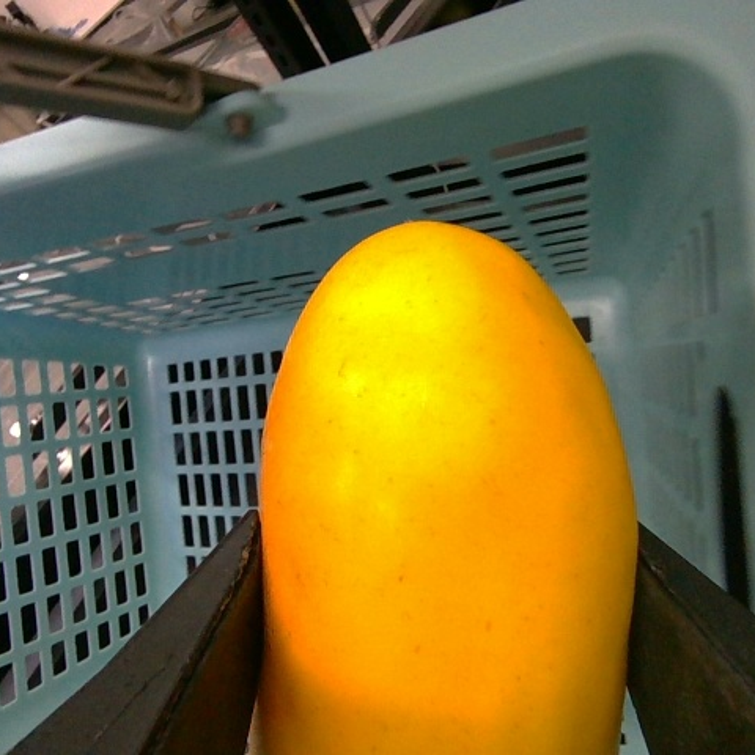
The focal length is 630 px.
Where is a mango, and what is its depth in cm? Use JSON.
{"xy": [441, 472], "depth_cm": 7.1}
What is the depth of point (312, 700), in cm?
7.4
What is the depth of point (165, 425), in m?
0.411
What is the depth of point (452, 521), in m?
0.070
